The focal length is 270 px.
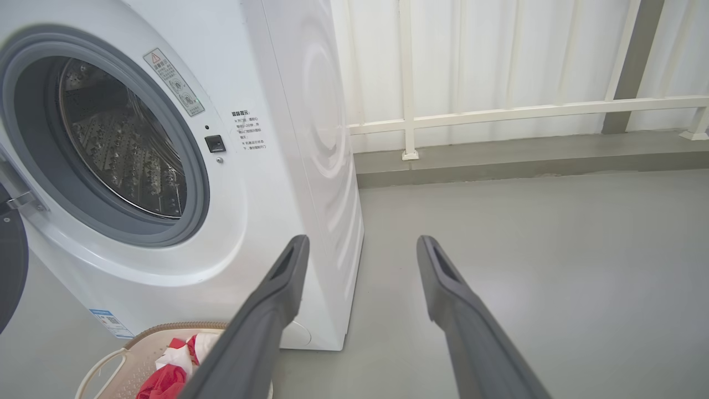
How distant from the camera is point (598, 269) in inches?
26.14

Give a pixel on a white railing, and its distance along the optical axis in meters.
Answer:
(498, 111), 1.130 meters

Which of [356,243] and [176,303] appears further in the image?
[356,243]

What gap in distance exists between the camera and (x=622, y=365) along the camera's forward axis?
0.471m

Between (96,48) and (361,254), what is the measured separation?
706 mm

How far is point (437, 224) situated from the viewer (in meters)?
0.927

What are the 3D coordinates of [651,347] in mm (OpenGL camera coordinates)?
(573, -243, -485)

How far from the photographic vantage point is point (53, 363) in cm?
66.8

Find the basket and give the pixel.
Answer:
(117, 360)

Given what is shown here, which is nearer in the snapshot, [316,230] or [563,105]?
[316,230]

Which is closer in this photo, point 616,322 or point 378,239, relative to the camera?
point 616,322

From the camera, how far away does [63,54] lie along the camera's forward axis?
0.318 m

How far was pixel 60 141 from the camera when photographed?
0.457m

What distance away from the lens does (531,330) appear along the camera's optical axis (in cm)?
56.3

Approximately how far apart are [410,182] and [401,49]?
0.516 m

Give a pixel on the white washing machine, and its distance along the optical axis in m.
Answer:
[288,167], 0.348 m

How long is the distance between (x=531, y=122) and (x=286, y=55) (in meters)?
1.284

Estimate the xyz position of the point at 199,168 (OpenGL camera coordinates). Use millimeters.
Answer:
(-216, 74, -381)

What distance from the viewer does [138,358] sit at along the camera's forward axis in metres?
0.519

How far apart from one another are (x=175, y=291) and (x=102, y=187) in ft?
0.842
